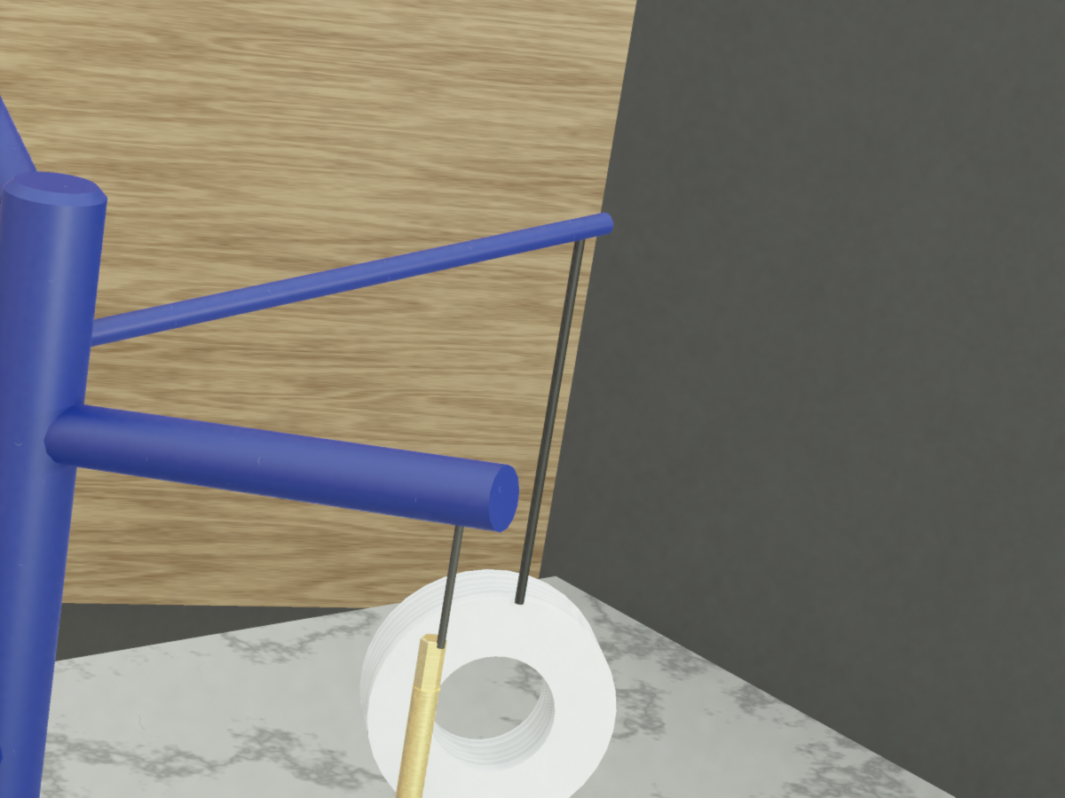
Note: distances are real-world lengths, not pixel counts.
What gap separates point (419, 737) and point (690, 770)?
2.130 feet

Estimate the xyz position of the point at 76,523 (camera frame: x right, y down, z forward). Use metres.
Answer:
(-0.483, 0.132, 2.806)

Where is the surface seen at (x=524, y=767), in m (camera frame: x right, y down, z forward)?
(-0.002, 0.094, 0.674)

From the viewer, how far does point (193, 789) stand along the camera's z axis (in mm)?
1045

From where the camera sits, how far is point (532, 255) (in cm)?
287.8

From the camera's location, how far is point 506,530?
117.28 inches

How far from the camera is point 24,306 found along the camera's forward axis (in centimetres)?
51.2

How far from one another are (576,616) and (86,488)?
2.180 metres

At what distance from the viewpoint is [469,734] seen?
113.6 cm

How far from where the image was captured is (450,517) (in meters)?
0.484

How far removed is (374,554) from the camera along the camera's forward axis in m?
2.934

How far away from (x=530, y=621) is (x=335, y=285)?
125 millimetres

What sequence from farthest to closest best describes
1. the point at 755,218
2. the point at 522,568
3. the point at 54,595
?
the point at 755,218 → the point at 522,568 → the point at 54,595

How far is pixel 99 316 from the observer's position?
2739mm

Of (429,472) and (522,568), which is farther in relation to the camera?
(522,568)

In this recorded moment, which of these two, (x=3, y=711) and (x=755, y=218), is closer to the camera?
(x=3, y=711)

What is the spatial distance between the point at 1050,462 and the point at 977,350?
0.059 metres

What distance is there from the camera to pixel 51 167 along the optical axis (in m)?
2.671

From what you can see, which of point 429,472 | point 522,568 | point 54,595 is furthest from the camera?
point 522,568

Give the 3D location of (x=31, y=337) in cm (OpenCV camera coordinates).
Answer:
(-9.7, -1.2, 51.4)

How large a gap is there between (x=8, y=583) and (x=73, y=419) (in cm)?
3.7

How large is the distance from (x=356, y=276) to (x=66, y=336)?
0.272 ft
